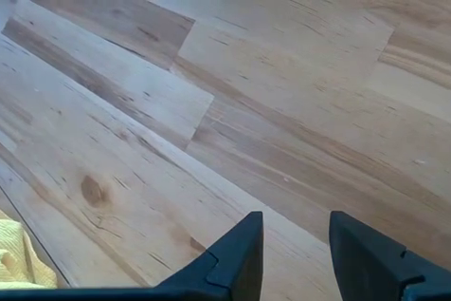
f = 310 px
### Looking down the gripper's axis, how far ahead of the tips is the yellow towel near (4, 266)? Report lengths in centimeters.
Still 7.6 centimeters.

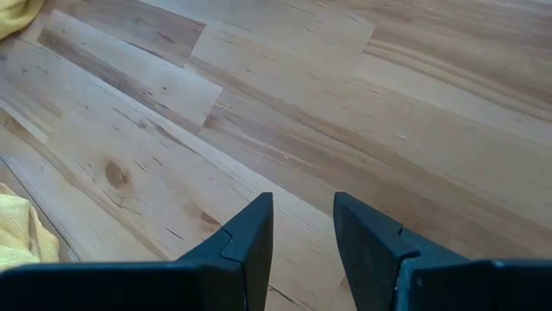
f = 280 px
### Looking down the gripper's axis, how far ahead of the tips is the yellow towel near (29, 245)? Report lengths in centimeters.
Still 10.2 centimeters.

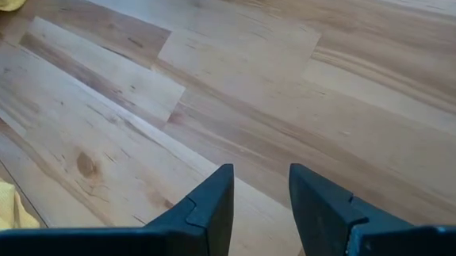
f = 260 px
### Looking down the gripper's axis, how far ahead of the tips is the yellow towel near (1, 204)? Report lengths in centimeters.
Still 8.8 centimeters.

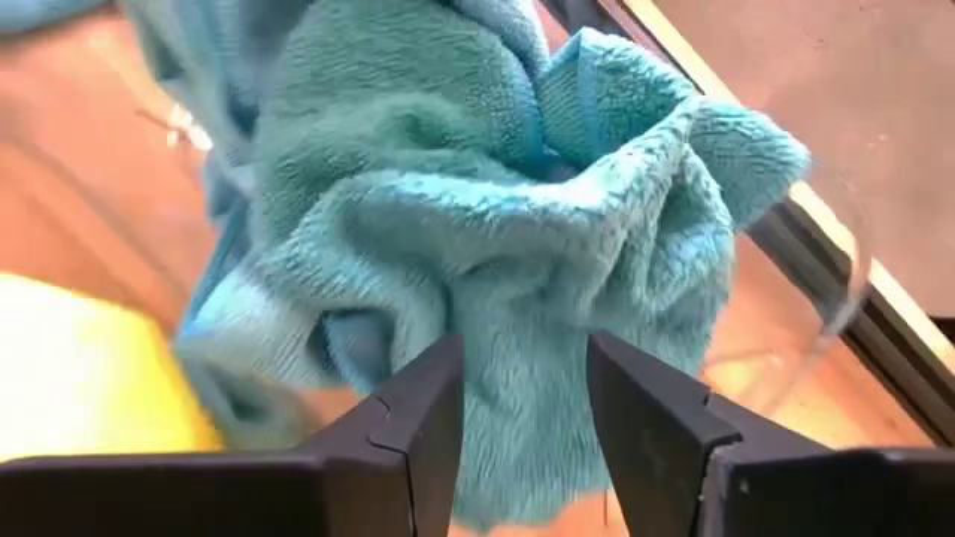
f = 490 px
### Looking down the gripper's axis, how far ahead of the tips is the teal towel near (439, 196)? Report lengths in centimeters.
Still 2.5 centimeters.

